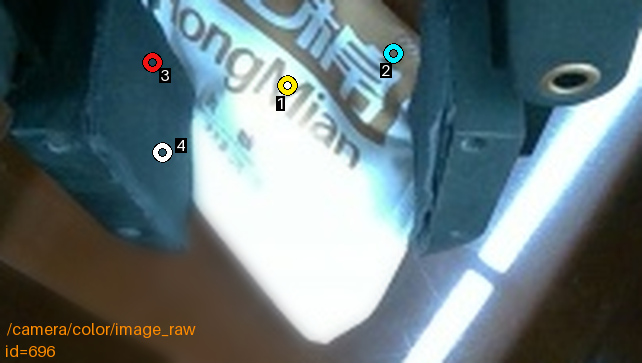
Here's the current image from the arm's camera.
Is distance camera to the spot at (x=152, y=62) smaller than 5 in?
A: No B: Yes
B
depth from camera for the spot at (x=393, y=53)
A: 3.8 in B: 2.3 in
A
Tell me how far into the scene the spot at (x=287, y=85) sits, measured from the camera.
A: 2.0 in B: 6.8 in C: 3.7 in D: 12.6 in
C
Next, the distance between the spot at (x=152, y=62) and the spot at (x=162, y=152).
0.4 in
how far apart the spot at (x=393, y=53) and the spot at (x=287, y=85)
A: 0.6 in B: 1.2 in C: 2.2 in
A
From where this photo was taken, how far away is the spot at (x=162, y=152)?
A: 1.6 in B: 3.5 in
B
